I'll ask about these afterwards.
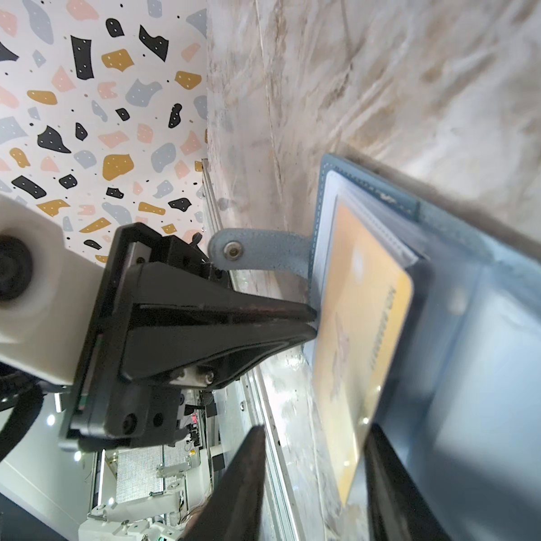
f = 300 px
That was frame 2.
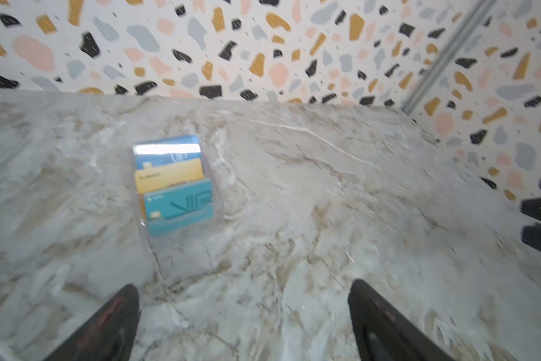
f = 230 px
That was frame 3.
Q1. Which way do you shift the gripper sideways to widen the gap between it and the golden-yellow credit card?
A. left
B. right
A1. B

